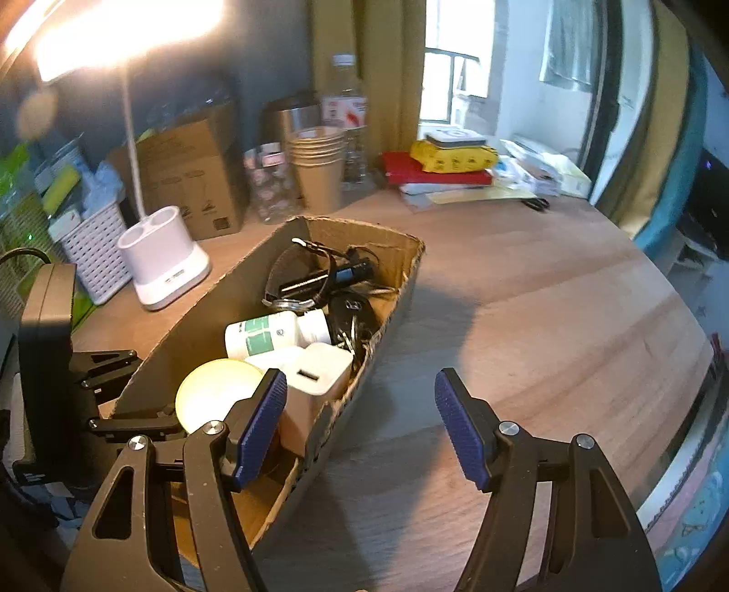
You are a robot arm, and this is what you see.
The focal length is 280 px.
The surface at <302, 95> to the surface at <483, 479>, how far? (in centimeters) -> 44.2 cm
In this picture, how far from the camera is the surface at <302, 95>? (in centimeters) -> 32.0 cm
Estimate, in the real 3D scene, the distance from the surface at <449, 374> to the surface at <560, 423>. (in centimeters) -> 15.6 cm
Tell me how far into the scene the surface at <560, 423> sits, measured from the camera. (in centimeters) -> 16.7 cm
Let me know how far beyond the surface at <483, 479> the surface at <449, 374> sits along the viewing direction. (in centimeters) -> 4.7 cm
